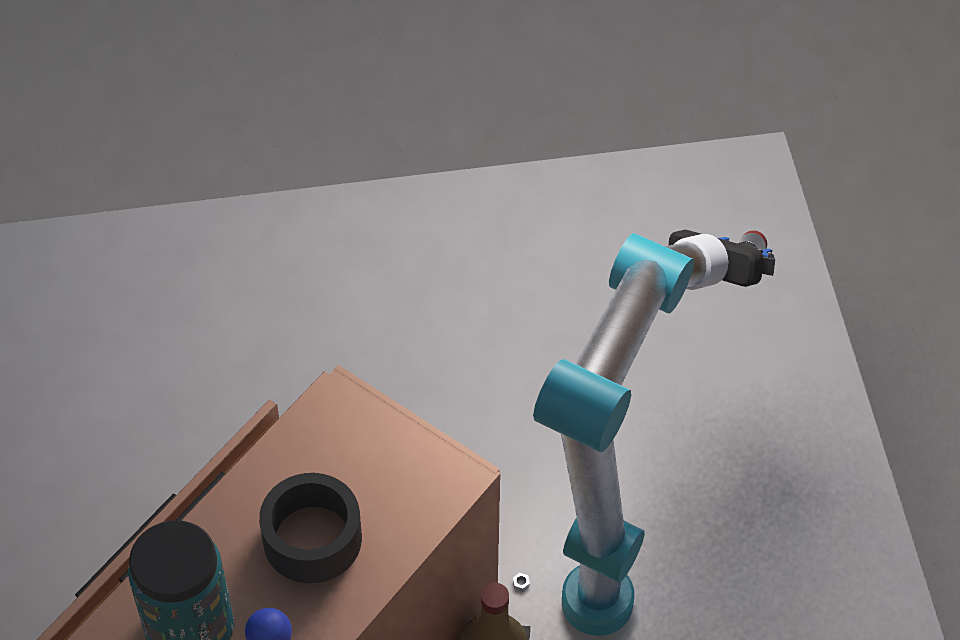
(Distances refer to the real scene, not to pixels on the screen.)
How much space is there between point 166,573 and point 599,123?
7.824 ft

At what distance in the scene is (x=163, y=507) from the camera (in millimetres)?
2338

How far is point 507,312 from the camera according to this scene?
277.1 centimetres

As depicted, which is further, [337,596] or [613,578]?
[613,578]

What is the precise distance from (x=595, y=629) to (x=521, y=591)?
110mm

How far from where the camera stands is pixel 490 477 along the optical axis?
2.116 meters

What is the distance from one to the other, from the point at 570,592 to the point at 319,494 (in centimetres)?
52.0

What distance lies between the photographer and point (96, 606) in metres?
2.225

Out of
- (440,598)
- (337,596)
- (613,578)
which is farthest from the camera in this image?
(613,578)

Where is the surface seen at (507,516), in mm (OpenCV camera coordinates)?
(35, 250, 2588)

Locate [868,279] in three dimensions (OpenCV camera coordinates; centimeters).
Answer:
(74.3, -7.8, 389.9)

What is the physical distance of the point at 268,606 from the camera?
2029 mm

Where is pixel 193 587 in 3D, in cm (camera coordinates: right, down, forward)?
(-26.4, 24.6, 187.7)

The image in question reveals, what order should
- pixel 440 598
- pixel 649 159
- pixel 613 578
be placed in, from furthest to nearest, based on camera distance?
pixel 649 159 > pixel 613 578 > pixel 440 598

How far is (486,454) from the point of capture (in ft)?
8.665

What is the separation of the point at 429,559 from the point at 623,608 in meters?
0.475

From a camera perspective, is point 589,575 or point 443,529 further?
point 589,575

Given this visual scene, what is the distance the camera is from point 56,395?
8.829ft

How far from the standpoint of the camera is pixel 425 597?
6.970 feet

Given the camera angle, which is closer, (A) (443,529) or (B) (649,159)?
(A) (443,529)

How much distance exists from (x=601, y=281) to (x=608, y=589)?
527 millimetres

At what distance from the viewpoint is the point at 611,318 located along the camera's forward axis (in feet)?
6.949

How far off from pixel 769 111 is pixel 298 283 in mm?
1627
